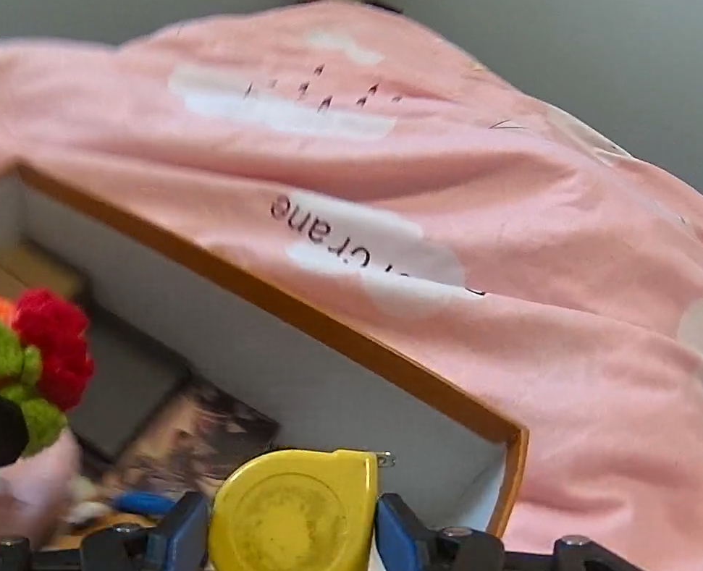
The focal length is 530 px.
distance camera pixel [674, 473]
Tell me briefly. Roughly 31.2 cm from the viewpoint.
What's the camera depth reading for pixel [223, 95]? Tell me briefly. Somewhere near 49.2 cm.
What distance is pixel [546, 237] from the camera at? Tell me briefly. 39.0 cm, roughly.
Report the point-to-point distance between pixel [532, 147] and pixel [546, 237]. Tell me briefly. Around 9.1 cm, point to point.
